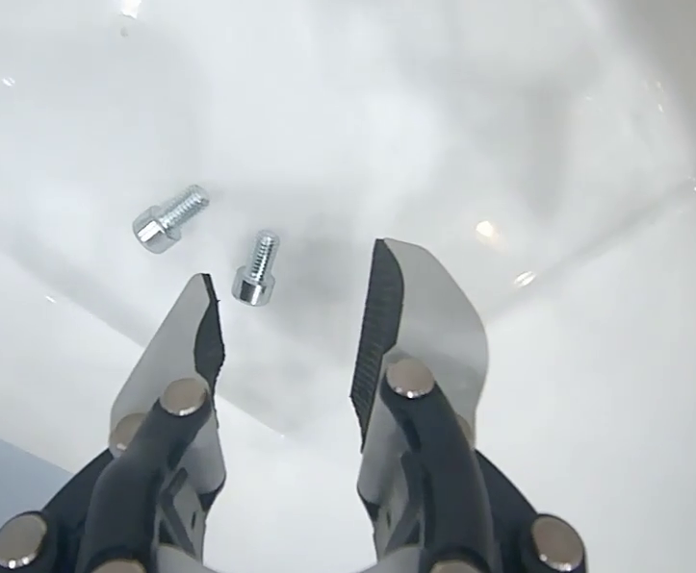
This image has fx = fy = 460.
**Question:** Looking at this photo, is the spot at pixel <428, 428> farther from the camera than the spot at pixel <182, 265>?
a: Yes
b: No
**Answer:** b

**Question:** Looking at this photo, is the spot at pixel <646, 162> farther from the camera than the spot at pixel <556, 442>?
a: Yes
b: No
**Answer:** b

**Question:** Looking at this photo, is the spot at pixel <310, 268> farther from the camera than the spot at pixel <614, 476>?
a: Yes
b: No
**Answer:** b

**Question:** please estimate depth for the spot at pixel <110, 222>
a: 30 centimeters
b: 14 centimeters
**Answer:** b

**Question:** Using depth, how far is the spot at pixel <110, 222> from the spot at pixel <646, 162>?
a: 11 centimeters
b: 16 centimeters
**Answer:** b

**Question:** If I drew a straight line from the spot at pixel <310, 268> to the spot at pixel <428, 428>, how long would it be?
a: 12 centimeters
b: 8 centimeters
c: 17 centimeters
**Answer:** b

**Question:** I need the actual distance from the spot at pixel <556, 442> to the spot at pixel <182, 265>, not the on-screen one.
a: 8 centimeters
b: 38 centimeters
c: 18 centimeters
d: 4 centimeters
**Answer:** c

